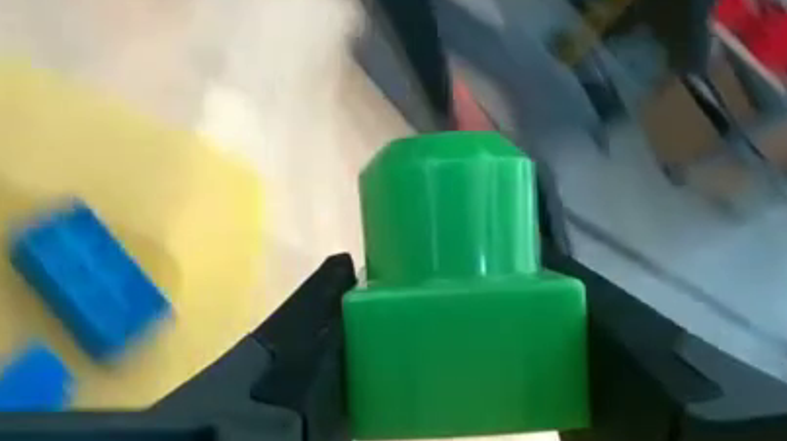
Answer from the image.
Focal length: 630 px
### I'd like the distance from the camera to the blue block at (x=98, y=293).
The blue block at (x=98, y=293) lies at roughly 24.8 centimeters from the camera.

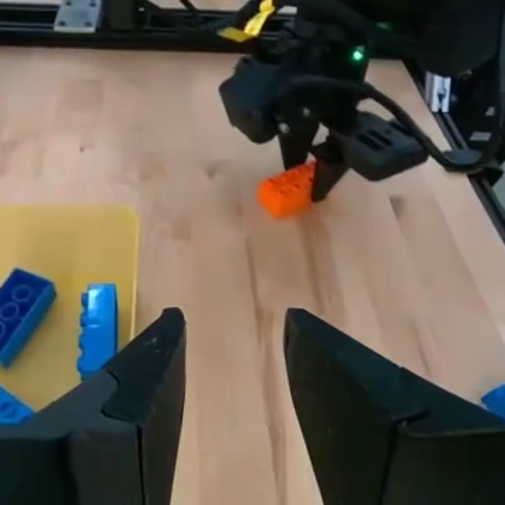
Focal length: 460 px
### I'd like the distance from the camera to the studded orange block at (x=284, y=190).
The studded orange block at (x=284, y=190) lies at roughly 39.2 centimeters from the camera.

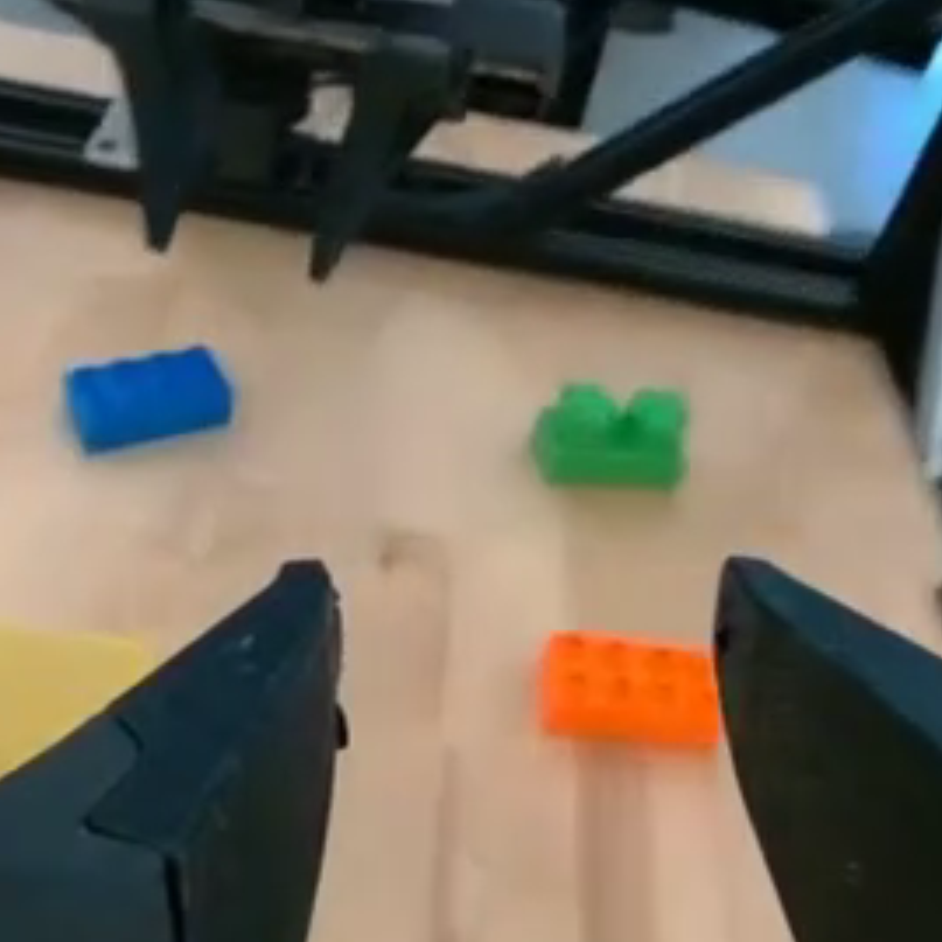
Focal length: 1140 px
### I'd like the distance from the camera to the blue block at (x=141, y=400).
The blue block at (x=141, y=400) lies at roughly 46.4 centimeters from the camera.

